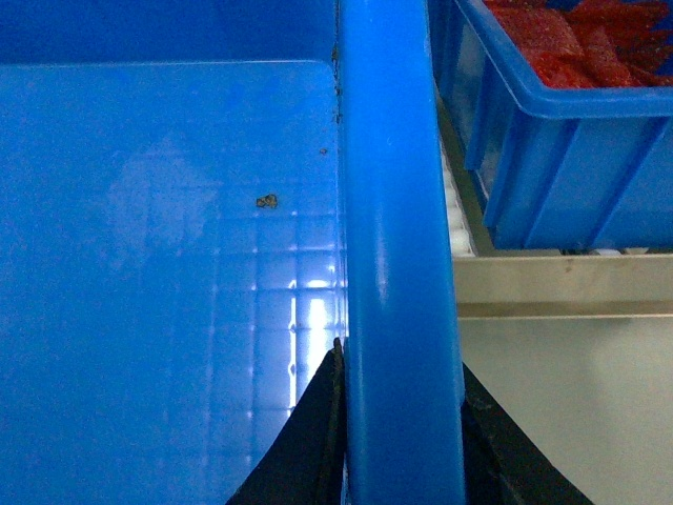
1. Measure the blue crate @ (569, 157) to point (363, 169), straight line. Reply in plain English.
Going straight from the blue crate @ (569, 157) to point (363, 169) covers 315 millimeters.
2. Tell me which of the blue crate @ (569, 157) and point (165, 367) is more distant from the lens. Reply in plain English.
Comparing the blue crate @ (569, 157) with point (165, 367), the object at greater depth is the blue crate @ (569, 157).
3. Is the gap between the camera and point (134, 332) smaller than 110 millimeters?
no
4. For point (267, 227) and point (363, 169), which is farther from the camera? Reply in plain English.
Of point (267, 227) and point (363, 169), the one sitting further away is point (267, 227).
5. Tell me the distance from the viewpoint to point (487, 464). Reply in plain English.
The depth of point (487, 464) is 71 millimeters.
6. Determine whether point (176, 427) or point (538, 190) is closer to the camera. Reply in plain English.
Of point (176, 427) and point (538, 190), nearest the camera position is point (176, 427).
